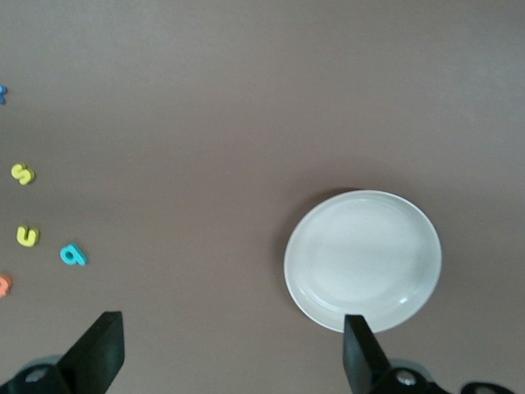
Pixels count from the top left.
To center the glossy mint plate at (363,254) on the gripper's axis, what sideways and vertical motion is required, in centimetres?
Move the gripper 14.7 centimetres to the right and 6.8 centimetres down.

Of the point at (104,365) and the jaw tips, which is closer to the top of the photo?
The jaw tips are nearer the top of the photo than the point at (104,365).

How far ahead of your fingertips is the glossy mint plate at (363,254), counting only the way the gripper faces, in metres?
About 0.321 metres.

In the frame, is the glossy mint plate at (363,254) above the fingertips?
Yes.

